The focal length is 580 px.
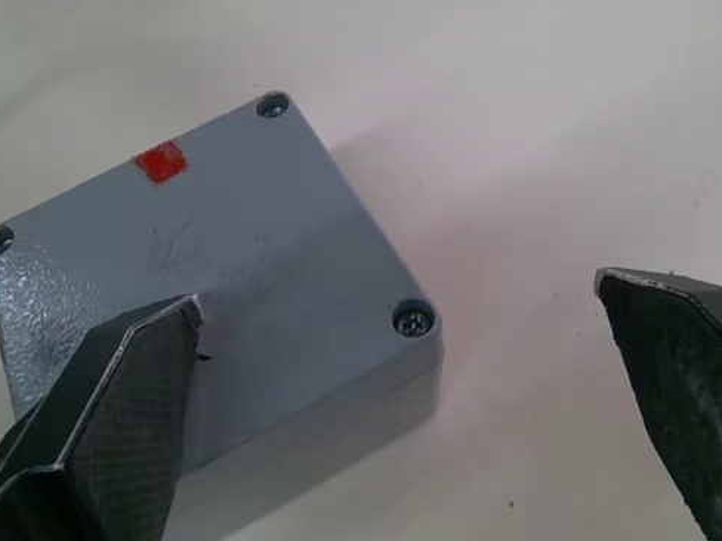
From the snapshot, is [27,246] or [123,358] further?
[27,246]

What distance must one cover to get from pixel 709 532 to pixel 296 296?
0.236ft

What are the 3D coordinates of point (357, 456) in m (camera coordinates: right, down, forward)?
(-0.001, 0.044, 0.137)

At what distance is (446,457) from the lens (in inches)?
5.31

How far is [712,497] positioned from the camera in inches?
2.83

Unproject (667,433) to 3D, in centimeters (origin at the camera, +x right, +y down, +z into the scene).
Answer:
(4.4, 2.3, 8.2)

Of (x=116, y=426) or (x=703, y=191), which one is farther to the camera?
(x=703, y=191)

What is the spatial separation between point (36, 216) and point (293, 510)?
0.087m

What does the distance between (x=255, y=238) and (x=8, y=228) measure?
5.5 cm

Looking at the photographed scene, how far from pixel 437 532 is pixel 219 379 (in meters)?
0.063

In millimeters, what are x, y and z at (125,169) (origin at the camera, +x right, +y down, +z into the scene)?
(-52, -22, 128)

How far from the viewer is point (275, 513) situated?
136mm

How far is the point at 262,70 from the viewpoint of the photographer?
0.208 m

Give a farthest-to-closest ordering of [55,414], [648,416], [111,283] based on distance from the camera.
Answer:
[111,283], [648,416], [55,414]

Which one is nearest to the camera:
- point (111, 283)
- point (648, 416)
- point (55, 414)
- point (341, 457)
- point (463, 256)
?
point (55, 414)

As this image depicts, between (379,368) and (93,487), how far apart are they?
5.0cm

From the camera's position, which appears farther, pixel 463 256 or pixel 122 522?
pixel 463 256

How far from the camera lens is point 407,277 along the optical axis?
106mm

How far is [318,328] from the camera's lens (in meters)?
0.104

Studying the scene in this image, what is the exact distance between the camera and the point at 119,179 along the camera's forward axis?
127 millimetres

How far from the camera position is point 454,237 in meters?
0.162

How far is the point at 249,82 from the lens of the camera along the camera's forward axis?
0.676ft
